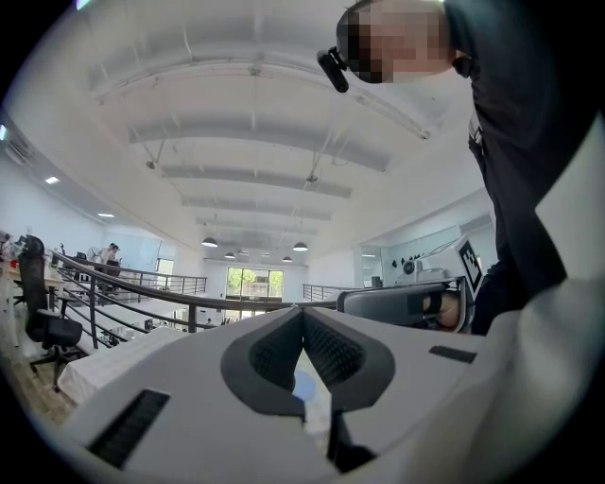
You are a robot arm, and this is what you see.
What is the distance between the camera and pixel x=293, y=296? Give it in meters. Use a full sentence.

In this image, the depth of pixel x=293, y=296 is roughly 7.64 m.

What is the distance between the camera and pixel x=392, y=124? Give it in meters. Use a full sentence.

In this image, the depth of pixel x=392, y=124 is roughly 1.76 m.

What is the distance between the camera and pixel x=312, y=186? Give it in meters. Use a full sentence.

In this image, the depth of pixel x=312, y=186 is roughly 3.68 m.

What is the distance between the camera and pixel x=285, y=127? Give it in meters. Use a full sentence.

In this image, the depth of pixel x=285, y=127 is roughly 2.08 m.

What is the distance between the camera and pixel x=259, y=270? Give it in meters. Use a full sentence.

In this image, the depth of pixel x=259, y=270 is roughly 7.53 m.

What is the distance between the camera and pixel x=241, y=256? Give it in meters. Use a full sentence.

In this image, the depth of pixel x=241, y=256 is roughly 7.23 m.

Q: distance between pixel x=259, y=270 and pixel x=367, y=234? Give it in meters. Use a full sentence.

As the crow flies, pixel x=259, y=270 to pixel x=367, y=234 is 5.99 m.

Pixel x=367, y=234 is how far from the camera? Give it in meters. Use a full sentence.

From the viewpoint of this photo, pixel x=367, y=234 is 3.36 m away.

